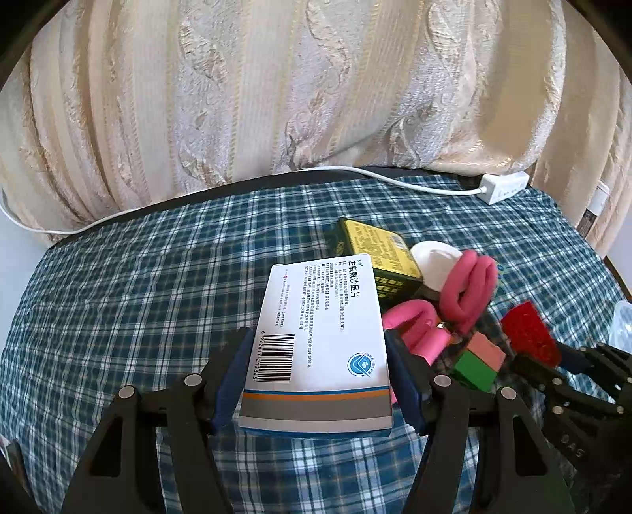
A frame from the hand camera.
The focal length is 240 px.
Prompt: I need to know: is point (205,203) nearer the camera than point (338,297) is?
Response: Nope

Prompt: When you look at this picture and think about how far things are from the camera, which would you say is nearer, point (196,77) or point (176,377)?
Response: Point (176,377)

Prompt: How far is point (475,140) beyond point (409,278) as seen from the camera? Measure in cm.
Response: Approx. 15.0 centimetres

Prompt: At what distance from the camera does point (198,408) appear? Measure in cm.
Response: Approx. 6.1 centimetres

